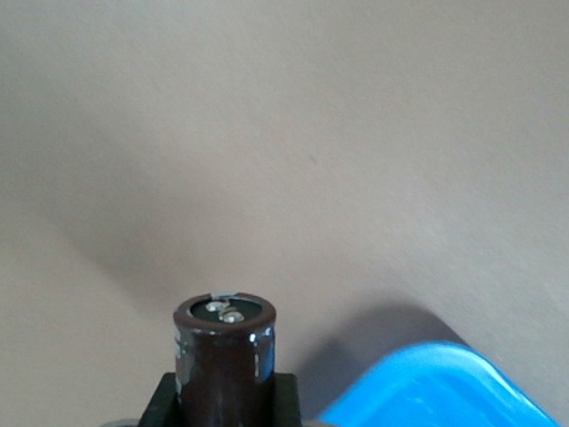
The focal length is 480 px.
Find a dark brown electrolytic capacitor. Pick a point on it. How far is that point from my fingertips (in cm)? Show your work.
Where the fingertips would meet: pixel (227, 418), depth ~ 16.4 cm
Dark brown electrolytic capacitor: pixel (224, 400), depth ~ 13.4 cm
Ahead = object depth - fingertip depth = 13.4 - 16.4 = -3.0 cm
Right of the fingertips ~ 0.1 cm
Down from the fingertips ~ -1.6 cm
Straight-line distance = sqrt(ahead**2 + right**2 + down**2) = sqrt((-3.0)**2 + 0.1**2 + (-1.6)**2) = 3.4 cm
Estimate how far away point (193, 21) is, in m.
0.216
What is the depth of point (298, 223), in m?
0.234
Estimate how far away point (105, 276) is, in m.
0.242
